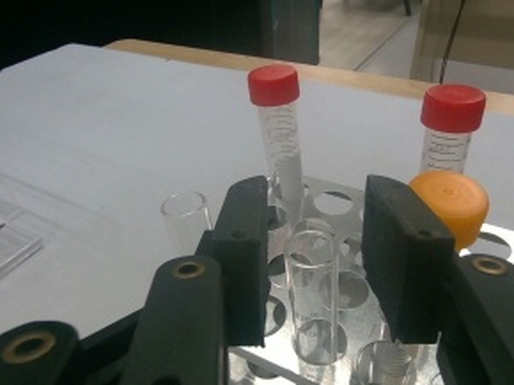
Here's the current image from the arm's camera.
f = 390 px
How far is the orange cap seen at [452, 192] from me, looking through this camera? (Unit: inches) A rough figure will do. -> 4 inches
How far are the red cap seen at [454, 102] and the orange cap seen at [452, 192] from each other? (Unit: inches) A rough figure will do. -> 2 inches
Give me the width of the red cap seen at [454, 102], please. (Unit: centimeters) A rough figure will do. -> 2 centimeters
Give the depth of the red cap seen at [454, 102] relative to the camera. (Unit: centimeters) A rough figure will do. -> 13 centimeters
